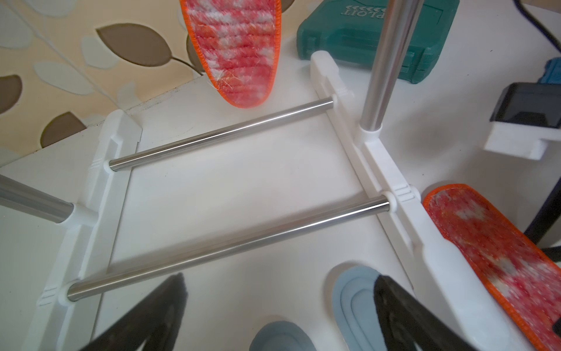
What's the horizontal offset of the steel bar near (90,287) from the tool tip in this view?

For the steel bar near (90,287): 194 millimetres left.

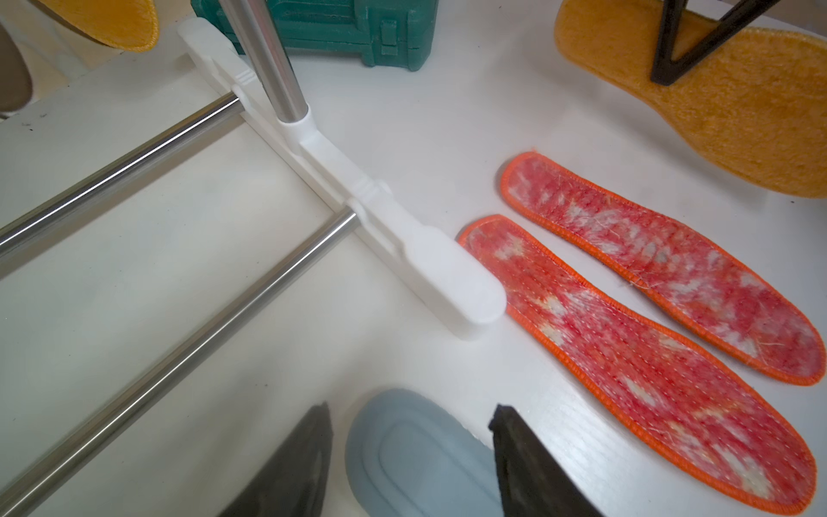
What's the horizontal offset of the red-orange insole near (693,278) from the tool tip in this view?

For the red-orange insole near (693,278): 207 millimetres right.

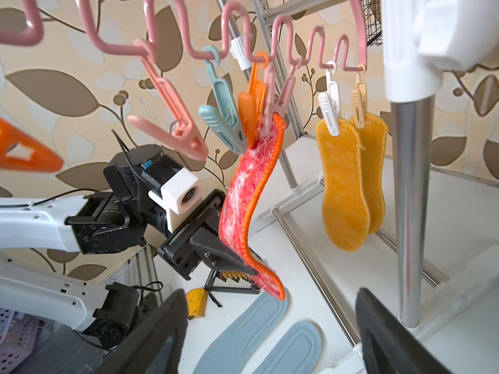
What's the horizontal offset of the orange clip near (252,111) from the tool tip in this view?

For the orange clip near (252,111): 16 millimetres left.

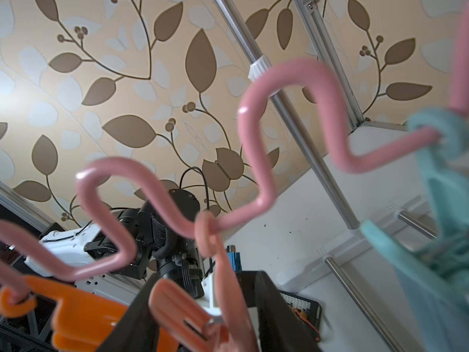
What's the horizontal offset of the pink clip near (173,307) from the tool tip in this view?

For the pink clip near (173,307): 13 millimetres left.

